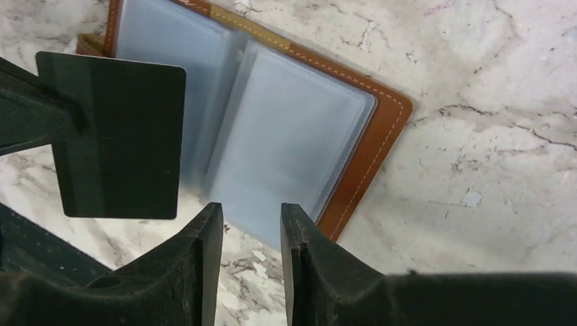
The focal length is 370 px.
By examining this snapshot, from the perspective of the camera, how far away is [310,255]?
90mm

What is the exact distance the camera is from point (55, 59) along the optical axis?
133mm

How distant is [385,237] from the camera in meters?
0.180

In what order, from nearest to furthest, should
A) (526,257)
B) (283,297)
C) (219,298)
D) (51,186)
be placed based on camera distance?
(526,257) → (283,297) → (219,298) → (51,186)

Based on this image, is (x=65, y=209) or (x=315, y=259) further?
(x=65, y=209)

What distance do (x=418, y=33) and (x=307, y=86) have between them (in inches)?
1.84

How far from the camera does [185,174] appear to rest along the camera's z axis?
20.0 centimetres

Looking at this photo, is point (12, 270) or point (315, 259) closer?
point (315, 259)

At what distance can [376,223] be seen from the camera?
0.589 ft

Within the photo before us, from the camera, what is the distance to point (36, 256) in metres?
0.333

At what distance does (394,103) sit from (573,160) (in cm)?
6.6

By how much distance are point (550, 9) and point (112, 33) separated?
7.51 inches

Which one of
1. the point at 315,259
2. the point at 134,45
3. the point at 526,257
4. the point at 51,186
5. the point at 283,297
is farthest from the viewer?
the point at 51,186

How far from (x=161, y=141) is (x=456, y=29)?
124 millimetres

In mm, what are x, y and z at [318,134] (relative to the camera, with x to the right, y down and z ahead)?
(13, -13, 163)

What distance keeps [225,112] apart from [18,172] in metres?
0.228

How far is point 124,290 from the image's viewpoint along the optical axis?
6.4cm

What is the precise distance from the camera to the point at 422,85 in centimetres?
15.0

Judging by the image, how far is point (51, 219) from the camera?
0.299 metres

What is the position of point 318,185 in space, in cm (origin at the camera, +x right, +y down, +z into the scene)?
(1.4, 1.1, 17.4)

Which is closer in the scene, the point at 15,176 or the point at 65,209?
the point at 65,209

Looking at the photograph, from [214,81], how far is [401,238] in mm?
114

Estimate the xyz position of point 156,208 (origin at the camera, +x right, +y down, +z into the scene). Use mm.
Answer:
(-64, 22, 179)
